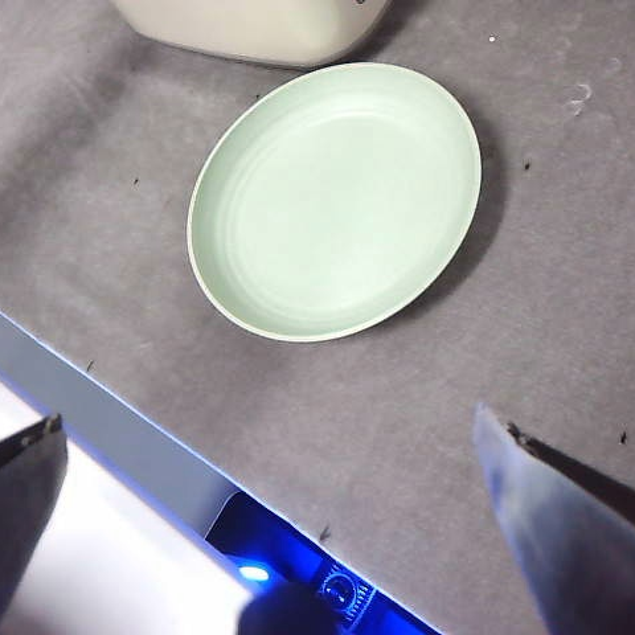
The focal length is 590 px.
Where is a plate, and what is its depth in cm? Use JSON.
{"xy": [334, 199], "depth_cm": 40.1}
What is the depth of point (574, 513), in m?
0.10
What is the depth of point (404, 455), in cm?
33.2
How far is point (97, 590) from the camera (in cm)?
38.3
